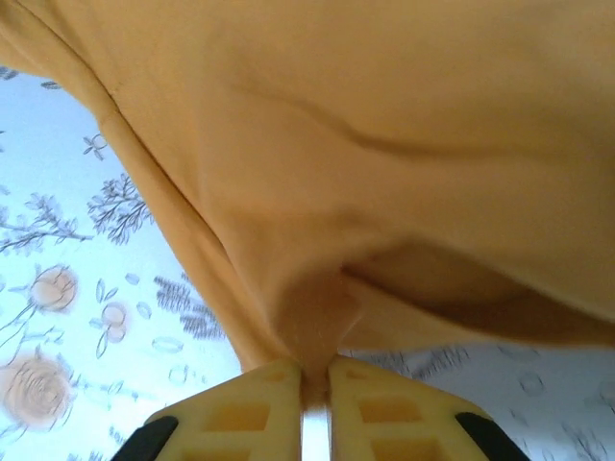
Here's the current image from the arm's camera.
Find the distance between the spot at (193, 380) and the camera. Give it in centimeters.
13.0
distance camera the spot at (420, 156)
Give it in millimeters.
118
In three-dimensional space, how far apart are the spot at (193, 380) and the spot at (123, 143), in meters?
0.087
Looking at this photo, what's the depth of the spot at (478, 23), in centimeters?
11.5
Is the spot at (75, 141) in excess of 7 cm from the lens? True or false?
True.
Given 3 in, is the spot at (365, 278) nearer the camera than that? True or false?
False.
